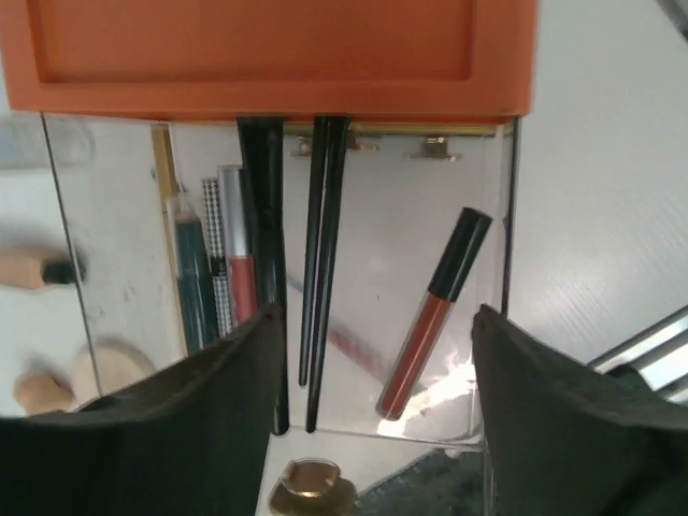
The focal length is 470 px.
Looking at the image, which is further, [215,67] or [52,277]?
[52,277]

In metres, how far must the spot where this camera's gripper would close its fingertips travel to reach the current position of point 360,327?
0.234

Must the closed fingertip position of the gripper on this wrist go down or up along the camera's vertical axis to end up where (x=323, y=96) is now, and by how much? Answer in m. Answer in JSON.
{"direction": "up", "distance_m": 0.062}

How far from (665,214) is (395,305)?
20.5cm

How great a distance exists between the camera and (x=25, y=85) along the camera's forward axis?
5.95 inches

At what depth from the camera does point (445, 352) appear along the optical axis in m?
0.365

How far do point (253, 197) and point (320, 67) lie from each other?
0.089 m

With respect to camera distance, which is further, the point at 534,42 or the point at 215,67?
the point at 215,67

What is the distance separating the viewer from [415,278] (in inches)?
14.13

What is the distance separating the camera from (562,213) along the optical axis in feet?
1.046

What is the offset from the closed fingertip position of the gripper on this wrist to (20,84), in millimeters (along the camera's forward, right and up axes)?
(2, -111, 71)

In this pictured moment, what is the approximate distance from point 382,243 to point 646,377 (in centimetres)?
22.2

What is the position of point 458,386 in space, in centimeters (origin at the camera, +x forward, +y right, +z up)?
(36.8, 9.3, -10.4)

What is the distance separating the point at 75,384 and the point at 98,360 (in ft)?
0.130

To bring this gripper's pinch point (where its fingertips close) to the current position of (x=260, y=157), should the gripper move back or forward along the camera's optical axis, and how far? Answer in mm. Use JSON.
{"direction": "forward", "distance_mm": 51}

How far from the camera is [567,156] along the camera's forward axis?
0.310m

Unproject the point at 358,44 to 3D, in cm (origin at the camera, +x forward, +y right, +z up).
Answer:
(12.4, 0.4, 5.7)

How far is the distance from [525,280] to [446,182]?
3.69 inches

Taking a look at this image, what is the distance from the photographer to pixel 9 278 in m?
0.429

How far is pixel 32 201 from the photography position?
17.42 inches

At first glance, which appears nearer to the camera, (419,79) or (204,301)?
(419,79)

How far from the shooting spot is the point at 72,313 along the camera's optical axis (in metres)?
0.457

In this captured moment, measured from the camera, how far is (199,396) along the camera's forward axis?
0.272ft

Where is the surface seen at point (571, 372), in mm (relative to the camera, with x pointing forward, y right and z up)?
(87, 45, -23)

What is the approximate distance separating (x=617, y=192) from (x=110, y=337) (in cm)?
44.9

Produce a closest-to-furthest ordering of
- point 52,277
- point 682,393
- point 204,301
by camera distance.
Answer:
point 204,301 < point 682,393 < point 52,277

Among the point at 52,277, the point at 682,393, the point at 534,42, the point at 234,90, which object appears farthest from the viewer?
the point at 52,277
